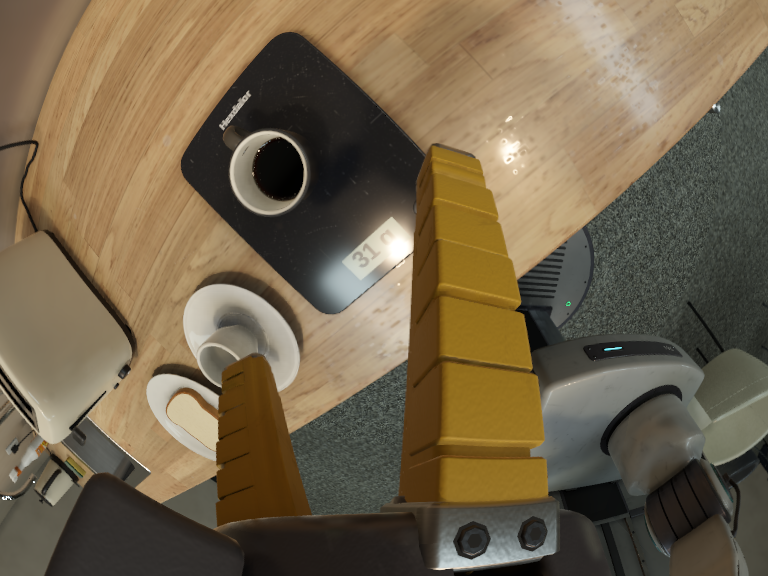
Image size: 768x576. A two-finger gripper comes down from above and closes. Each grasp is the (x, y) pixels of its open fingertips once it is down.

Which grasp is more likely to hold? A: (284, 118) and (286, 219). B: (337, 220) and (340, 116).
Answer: A

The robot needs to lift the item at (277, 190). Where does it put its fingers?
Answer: [[274, 117], [296, 220]]

